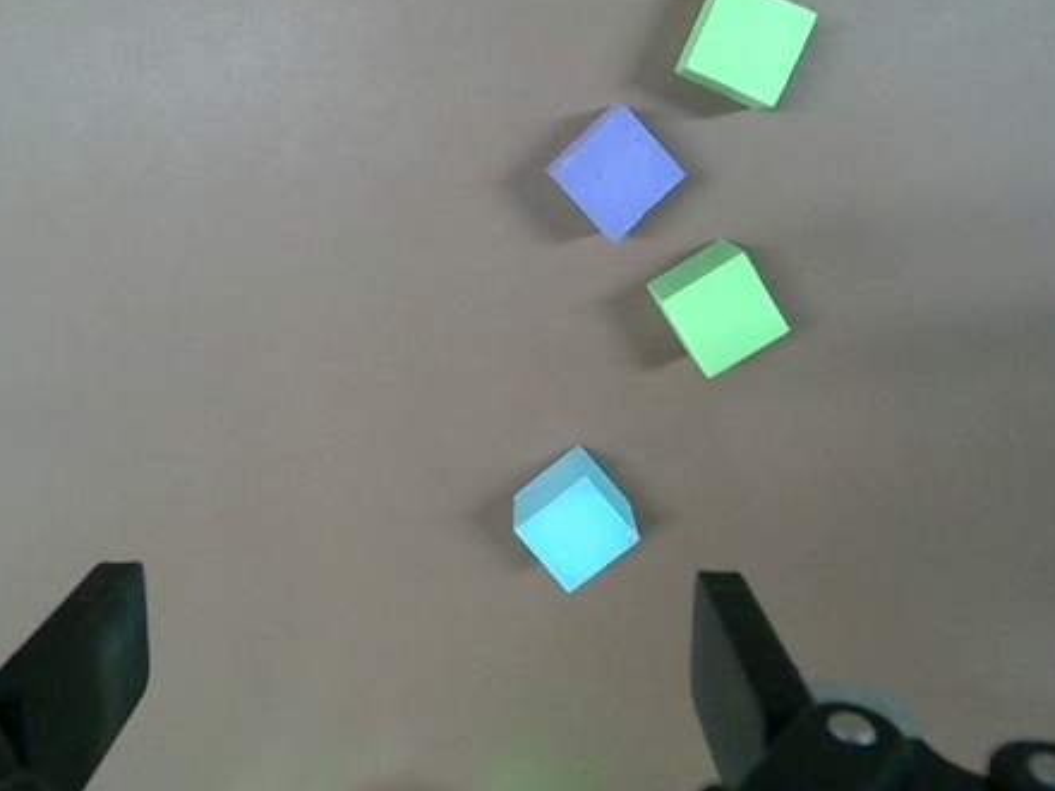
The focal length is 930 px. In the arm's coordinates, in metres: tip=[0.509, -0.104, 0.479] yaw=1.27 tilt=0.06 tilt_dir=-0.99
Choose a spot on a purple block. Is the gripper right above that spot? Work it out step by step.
Purple block: at (612, 171)
Going straight down, the gripper lands at: (490, 264)
Gap right in the picture ≈ 0.078 m
Gap up in the picture ≈ 0.065 m
Picture right, in the arm's axes = (cos(yaw), sin(yaw)) = (cos(1.27), sin(1.27)) = (0.296, 0.955)
Picture up, in the arm's axes = (-sin(yaw), cos(yaw)) = (-0.955, 0.296)
Move = gap right × picture right + gap up × picture up = 0.078 × (0.296, 0.955) + 0.065 × (-0.955, 0.296) = (-0.039, 0.094) m
Goal = tip + move = (0.509, -0.104) + (-0.039, 0.094) = (0.470, -0.010) m
Length of the move = √((-0.039)² + 0.094²) = 0.102 m
Lined up (within 0.02 m)? 0.102 ≥ 0.02, so no
